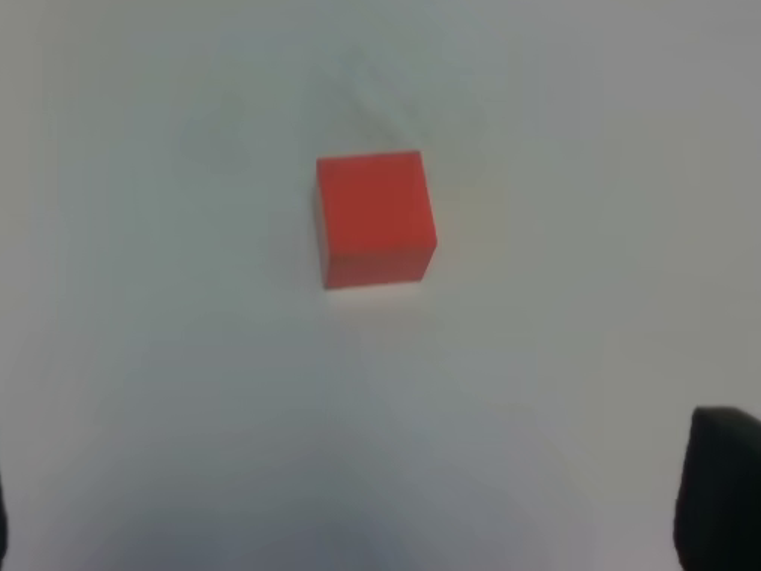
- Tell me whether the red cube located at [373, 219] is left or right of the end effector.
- Right for the red cube located at [373, 219].
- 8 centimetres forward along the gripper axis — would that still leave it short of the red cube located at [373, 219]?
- Yes.
